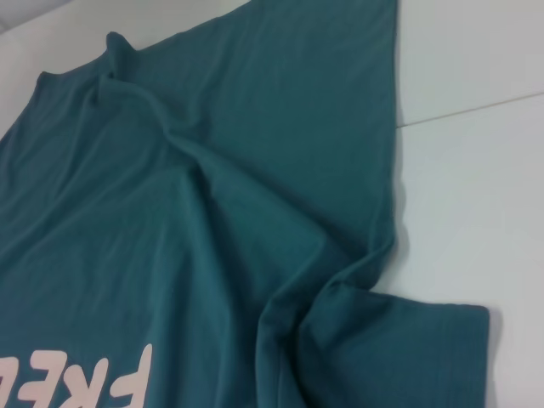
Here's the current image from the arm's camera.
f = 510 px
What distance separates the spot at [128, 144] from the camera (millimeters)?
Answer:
500 millimeters
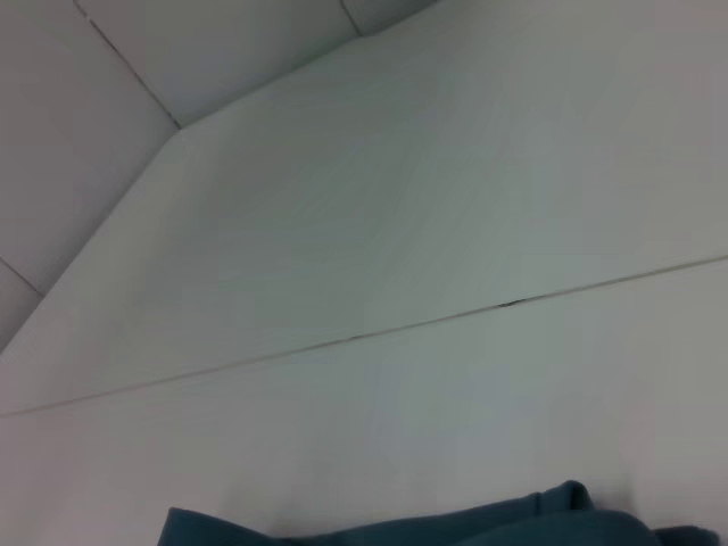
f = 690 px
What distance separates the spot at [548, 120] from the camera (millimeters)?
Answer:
525 millimeters
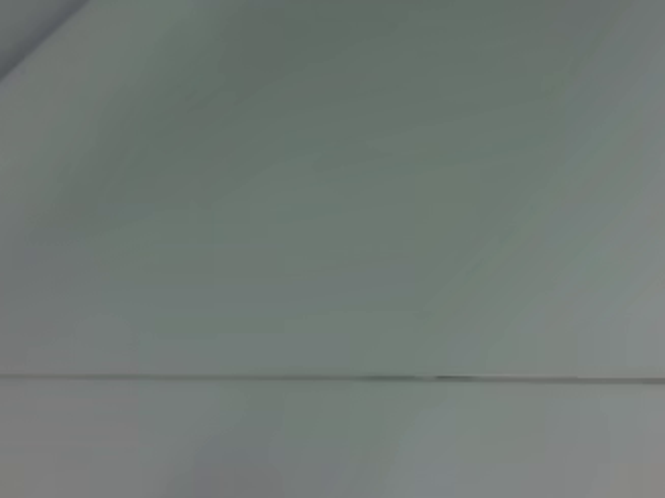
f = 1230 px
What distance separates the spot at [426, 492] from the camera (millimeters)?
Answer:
420 millimeters
